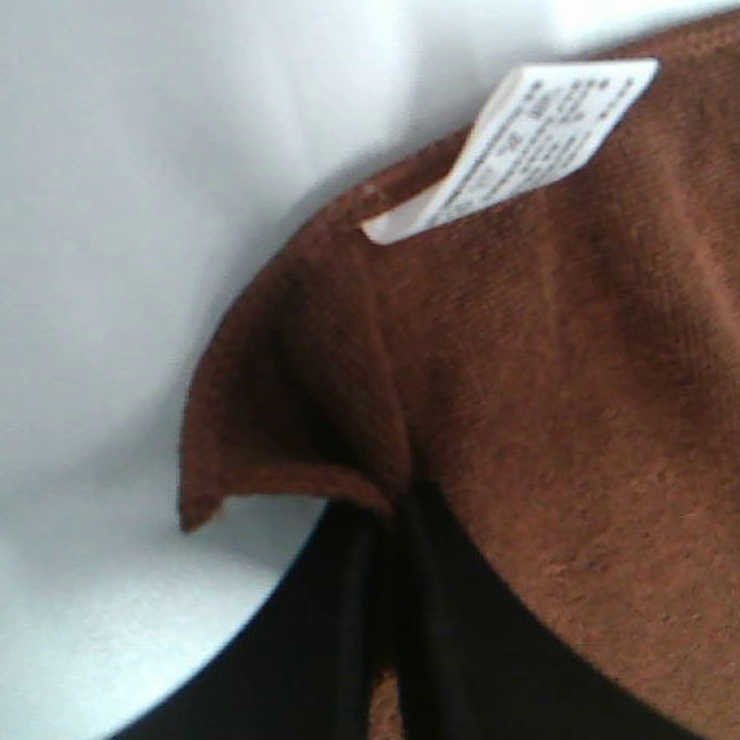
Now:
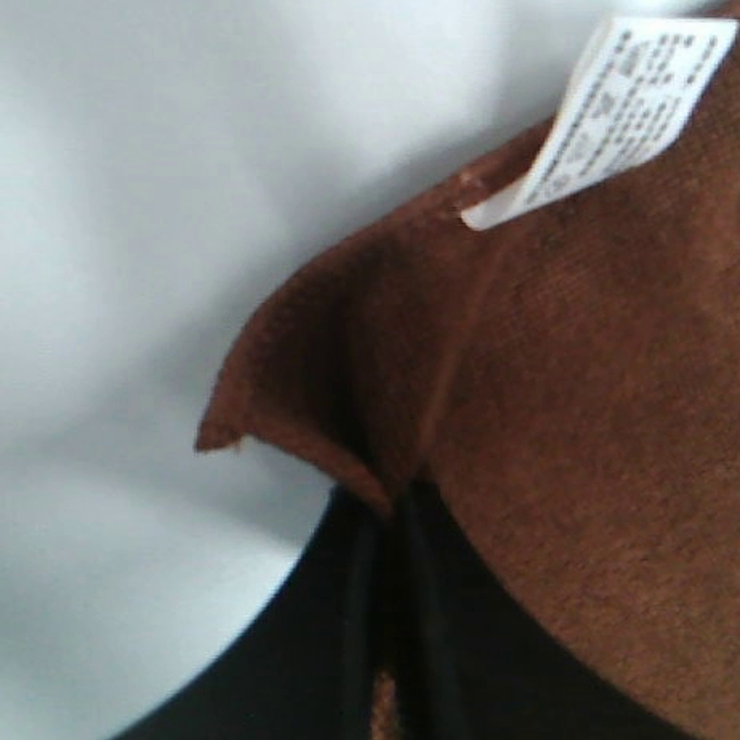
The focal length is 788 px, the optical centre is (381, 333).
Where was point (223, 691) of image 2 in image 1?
on the gripper
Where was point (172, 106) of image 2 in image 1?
out of view
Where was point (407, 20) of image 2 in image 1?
out of view
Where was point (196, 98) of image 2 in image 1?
out of view
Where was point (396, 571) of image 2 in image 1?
on the gripper
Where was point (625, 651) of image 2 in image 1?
hidden
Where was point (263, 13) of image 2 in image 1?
out of view
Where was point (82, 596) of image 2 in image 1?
out of view
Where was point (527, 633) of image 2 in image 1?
on the gripper
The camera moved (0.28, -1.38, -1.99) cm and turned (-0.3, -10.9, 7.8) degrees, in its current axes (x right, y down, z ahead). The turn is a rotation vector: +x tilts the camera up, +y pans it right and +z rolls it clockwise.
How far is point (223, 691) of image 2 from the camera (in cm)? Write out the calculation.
In image 1: it moves with the camera, so can't triangulate
Depth ~ 6.7 cm
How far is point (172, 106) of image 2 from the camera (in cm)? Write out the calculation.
In image 1: out of view, so can't triangulate
Depth ~ 10.8 cm
